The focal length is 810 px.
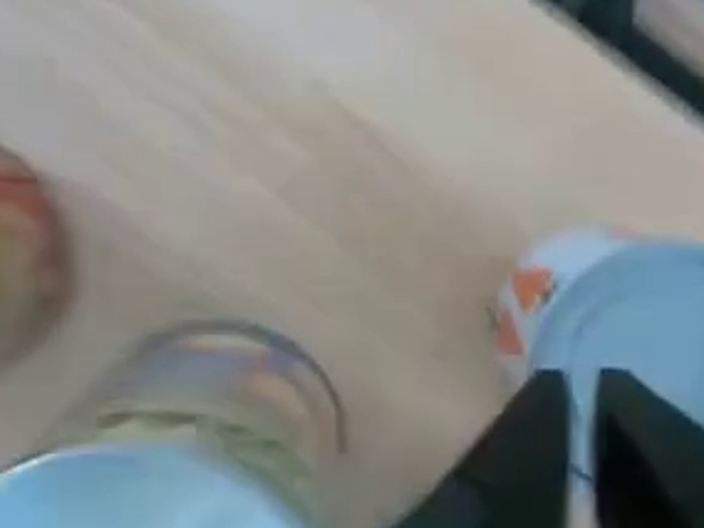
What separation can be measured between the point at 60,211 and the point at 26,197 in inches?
0.49

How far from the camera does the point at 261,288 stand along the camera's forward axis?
0.748 feet

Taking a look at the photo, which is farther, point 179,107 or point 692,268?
point 179,107

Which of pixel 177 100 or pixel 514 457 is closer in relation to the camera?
pixel 514 457

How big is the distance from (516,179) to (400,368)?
6.3 cm

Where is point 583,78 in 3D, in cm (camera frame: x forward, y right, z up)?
(22.5, 6.7, 5.4)

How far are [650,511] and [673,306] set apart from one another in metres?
0.103

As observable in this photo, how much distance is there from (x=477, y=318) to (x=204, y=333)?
0.249ft

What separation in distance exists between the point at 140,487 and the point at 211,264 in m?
0.100

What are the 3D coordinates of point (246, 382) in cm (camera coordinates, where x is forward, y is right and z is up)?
(19.4, -2.3, -2.8)

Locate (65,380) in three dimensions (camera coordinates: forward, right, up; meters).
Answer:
(0.239, -0.077, -0.032)

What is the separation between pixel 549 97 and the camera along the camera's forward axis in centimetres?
22.3

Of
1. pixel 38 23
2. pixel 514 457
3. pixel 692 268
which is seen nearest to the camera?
pixel 514 457

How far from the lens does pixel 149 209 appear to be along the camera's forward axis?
0.736ft

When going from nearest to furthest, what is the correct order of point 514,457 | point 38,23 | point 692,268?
1. point 514,457
2. point 692,268
3. point 38,23

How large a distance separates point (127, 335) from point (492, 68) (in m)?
0.125

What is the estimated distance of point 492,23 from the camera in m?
0.220

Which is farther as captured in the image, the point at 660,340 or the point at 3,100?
the point at 3,100

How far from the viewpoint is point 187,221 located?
225mm

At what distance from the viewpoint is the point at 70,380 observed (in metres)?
0.239

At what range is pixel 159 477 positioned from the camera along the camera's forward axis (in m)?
0.134

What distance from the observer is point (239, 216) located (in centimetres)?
22.4

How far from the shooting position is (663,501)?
66 mm
